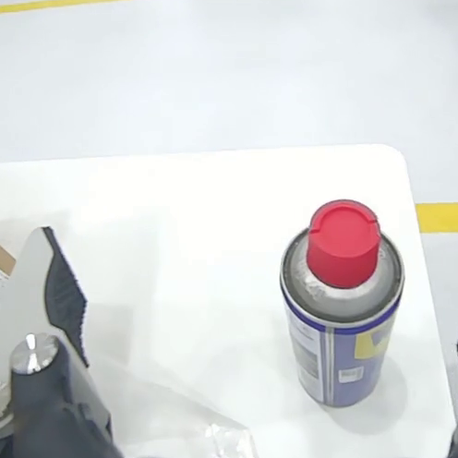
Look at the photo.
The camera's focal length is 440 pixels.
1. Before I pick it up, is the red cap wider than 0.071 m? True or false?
false
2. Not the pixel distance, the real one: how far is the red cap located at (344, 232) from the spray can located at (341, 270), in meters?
approximately 0.017 m
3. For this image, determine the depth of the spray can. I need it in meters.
approximately 0.200 m
